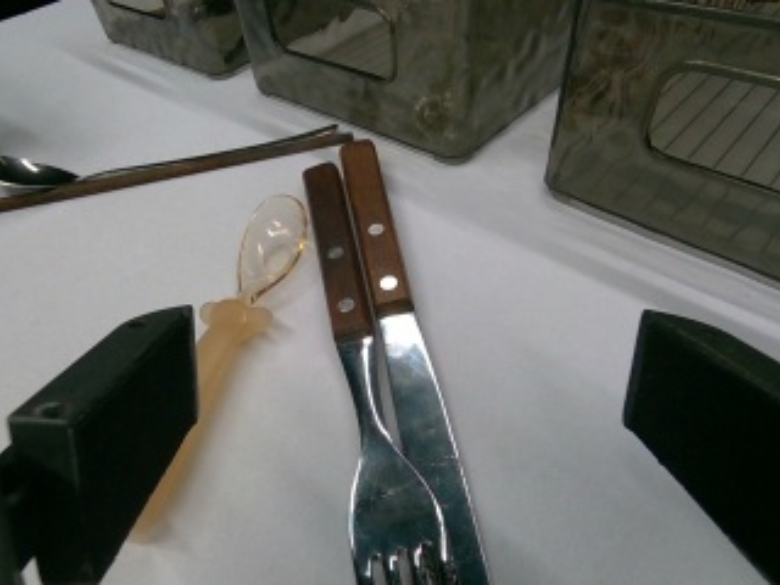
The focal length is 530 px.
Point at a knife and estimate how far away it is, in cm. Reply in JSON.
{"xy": [425, 430], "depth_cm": 14.9}
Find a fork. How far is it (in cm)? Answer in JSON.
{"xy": [396, 520], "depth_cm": 13.3}
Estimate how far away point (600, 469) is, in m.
0.137
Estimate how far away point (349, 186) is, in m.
0.217
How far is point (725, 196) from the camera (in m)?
0.167
